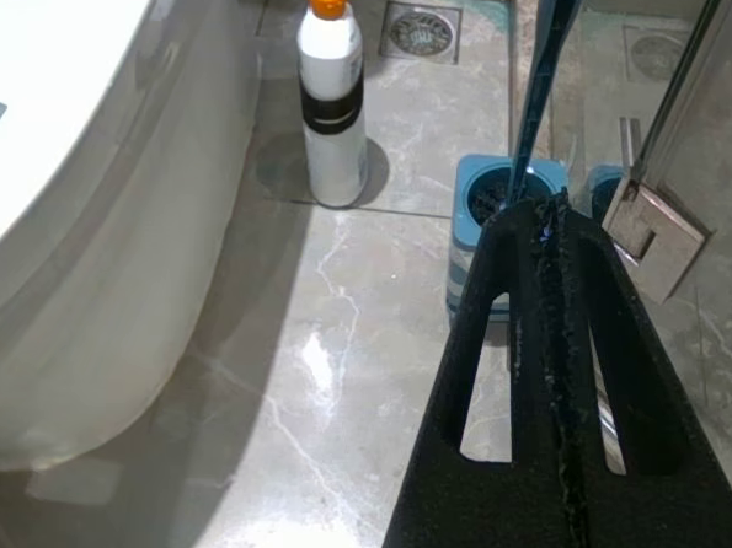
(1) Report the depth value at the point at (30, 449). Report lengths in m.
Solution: Roughly 0.750m.
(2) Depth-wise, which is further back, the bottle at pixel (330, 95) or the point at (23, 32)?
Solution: I'd go with the bottle at pixel (330, 95).
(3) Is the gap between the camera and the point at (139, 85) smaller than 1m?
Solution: yes
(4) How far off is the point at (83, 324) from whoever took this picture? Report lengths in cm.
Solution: Roughly 65.4cm.
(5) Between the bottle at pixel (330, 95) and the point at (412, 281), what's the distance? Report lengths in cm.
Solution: Just about 22.6cm.
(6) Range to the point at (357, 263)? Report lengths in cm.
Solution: The point at (357, 263) sits about 88.9cm away.
